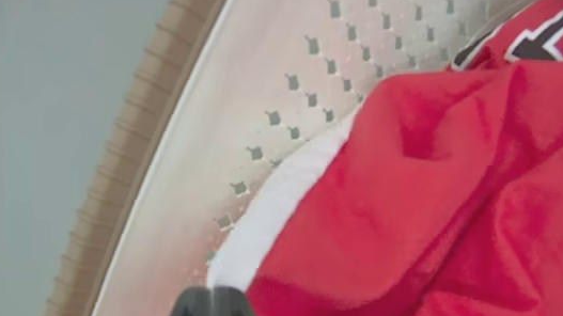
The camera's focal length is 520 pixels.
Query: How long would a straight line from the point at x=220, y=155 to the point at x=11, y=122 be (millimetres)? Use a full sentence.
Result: In the real scene, the point at x=220, y=155 and the point at x=11, y=122 are separated by 297 mm, point to point.
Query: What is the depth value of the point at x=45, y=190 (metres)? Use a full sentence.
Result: Measured from the camera, the point at x=45, y=190 is 0.357 m away.
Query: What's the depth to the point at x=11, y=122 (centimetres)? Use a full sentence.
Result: The point at x=11, y=122 sits 38.5 cm from the camera.
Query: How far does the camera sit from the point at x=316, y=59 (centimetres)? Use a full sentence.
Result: The distance between the lens and the point at x=316, y=59 is 17.5 cm.
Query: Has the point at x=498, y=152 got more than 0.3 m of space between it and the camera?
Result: No.
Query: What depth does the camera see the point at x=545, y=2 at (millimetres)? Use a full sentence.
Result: The estimated depth of the point at x=545, y=2 from the camera is 214 mm.
